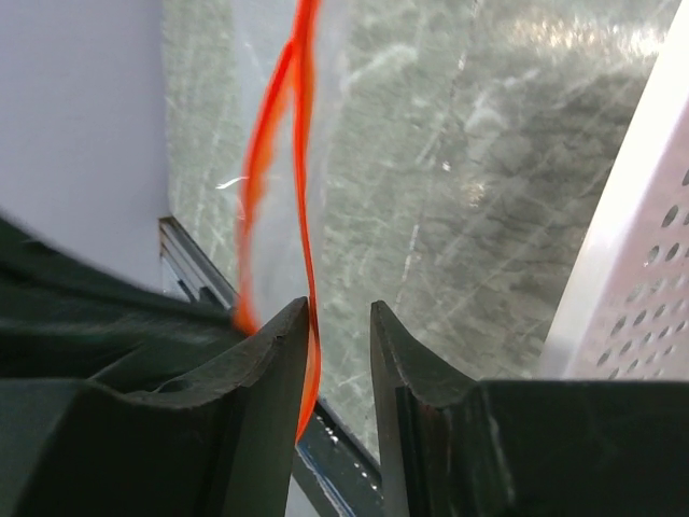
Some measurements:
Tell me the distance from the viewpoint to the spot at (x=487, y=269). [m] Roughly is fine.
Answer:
roughly 0.24 m
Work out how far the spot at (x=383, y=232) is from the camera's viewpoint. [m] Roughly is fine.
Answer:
roughly 0.30 m
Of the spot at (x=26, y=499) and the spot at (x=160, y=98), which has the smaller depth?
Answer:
the spot at (x=26, y=499)
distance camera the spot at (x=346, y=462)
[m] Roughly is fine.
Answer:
roughly 0.39 m
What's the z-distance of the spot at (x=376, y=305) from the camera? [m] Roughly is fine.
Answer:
roughly 0.14 m
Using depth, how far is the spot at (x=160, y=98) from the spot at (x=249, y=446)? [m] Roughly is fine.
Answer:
roughly 0.67 m
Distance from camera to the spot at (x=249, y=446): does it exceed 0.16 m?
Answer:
no
